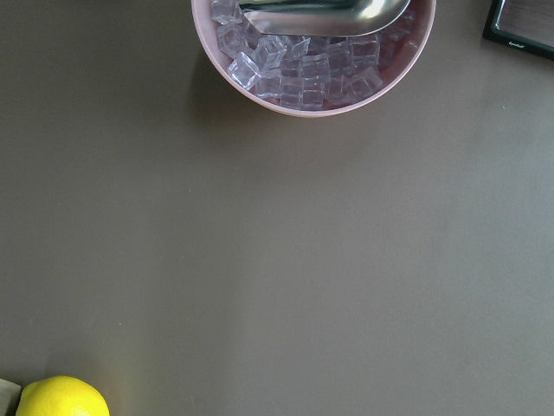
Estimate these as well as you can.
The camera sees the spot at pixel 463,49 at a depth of 42.3 centimeters.
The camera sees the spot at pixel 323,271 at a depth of 41.8 centimeters.
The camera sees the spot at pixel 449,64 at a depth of 42.3 centimeters.
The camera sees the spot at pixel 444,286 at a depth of 41.7 centimeters.
